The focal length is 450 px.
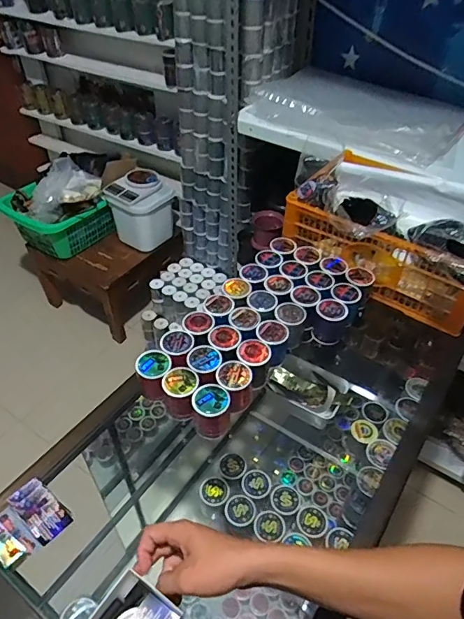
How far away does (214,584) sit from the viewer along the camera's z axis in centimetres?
44.1

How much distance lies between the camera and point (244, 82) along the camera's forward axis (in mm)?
1222

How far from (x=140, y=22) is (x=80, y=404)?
1.376 meters

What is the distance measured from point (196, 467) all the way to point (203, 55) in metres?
1.155

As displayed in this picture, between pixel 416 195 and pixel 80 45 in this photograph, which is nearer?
pixel 416 195

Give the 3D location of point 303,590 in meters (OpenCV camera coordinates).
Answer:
(0.070, 0.277, 0.439)

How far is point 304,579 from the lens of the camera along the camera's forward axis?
0.438m

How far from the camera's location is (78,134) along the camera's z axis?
2.120 m

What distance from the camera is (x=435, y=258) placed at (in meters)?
0.776

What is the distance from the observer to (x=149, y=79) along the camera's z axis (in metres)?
1.675

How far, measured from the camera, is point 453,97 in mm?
1231

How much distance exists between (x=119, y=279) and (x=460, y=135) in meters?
1.260

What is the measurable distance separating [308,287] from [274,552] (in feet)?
1.593

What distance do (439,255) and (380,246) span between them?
4.31 inches

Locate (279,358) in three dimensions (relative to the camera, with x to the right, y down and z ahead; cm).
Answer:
(11.2, 11.5, 104.0)

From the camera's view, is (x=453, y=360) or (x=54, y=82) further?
(x=54, y=82)

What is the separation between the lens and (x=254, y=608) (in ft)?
1.789

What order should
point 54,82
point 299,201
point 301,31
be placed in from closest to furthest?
point 299,201 < point 301,31 < point 54,82

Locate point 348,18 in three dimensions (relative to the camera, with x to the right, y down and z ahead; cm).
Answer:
(32.5, -81.3, 124.5)

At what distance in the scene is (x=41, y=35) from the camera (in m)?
1.820

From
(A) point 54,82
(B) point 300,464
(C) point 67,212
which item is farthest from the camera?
(A) point 54,82

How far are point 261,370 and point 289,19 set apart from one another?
3.545 ft

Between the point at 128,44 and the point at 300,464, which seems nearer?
the point at 300,464
